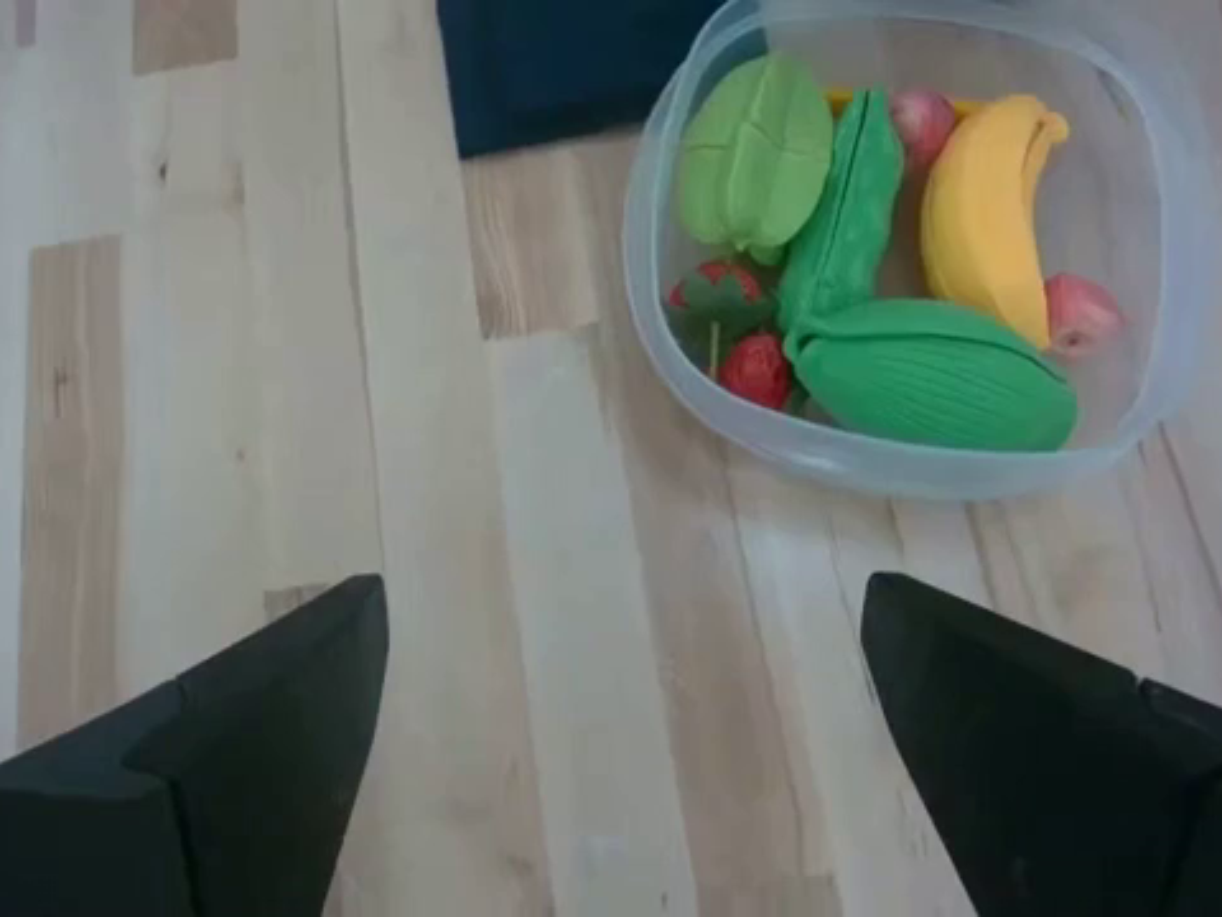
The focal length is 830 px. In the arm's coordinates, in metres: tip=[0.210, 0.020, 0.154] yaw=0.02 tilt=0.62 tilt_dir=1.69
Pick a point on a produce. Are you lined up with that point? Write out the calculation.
Produce: at (754, 164)
Where the gripper would land if lowered vertically: (620, 652)
Error right in the picture ≈ 0.046 m
Error up in the picture ≈ 0.153 m
Picture right, in the arm's axes = (cos(yaw), sin(yaw)) = (cos(0.02), sin(0.02)) = (1.000, 0.020)
Picture up, in the arm's axes = (-sin(yaw), cos(yaw)) = (-0.020, 1.000)
Move = error right × picture right + error up × picture up = 0.046 × (1.000, 0.020) + 0.153 × (-0.020, 1.000) = (0.043, 0.154) m
Target = tip + move = (0.210, 0.020) + (0.043, 0.154) = (0.253, 0.174) m
Length of the move = √(0.043² + 0.154²) = 0.160 m
Lined up (within 0.02 m)? 0.160 ≥ 0.02, so no
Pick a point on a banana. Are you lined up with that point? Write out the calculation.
Banana: at (981, 250)
Where the gripper would land if lowered vertically: (620, 652)
Error right in the picture ≈ 0.120 m
Error up in the picture ≈ 0.125 m
Picture right, in the arm's axes = (cos(yaw), sin(yaw)) = (cos(0.02), sin(0.02)) = (1.000, 0.020)
Picture up, in the arm's axes = (-sin(yaw), cos(yaw)) = (-0.020, 1.000)
Move = error right × picture right + error up × picture up = 0.120 × (1.000, 0.020) + 0.125 × (-0.020, 1.000) = (0.117, 0.127) m
Target = tip + move = (0.210, 0.020) + (0.117, 0.127) = (0.327, 0.147) m
Length of the move = √(0.117² + 0.127²) = 0.173 m
Lined up (within 0.02 m)? 0.173 ≥ 0.02, so no
